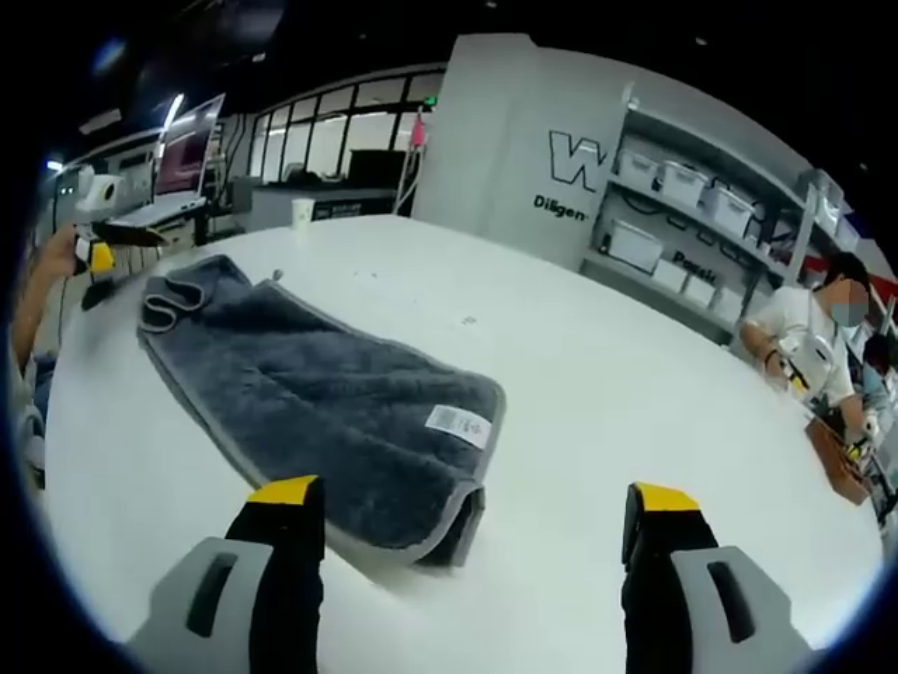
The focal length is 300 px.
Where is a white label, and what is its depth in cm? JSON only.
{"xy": [456, 421], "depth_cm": 23.9}
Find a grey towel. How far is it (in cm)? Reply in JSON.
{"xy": [298, 393], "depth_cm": 21.3}
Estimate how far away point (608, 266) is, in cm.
180.3
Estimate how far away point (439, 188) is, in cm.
245.9
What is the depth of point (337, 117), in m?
3.239
